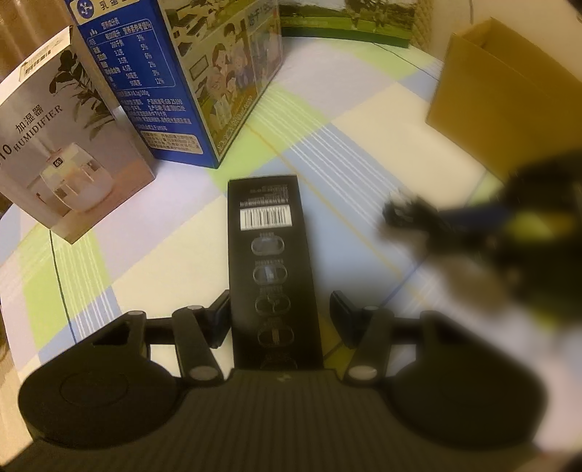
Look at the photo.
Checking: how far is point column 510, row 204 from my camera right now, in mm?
about 126 mm
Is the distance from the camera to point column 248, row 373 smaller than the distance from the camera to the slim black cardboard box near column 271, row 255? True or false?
true
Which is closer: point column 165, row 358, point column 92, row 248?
point column 165, row 358
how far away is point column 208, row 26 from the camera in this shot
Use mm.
about 169 mm
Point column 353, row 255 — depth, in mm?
about 220 mm
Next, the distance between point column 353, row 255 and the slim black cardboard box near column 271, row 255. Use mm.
about 106 mm
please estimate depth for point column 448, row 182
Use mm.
about 244 mm
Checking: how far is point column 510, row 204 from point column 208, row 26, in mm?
about 257 mm
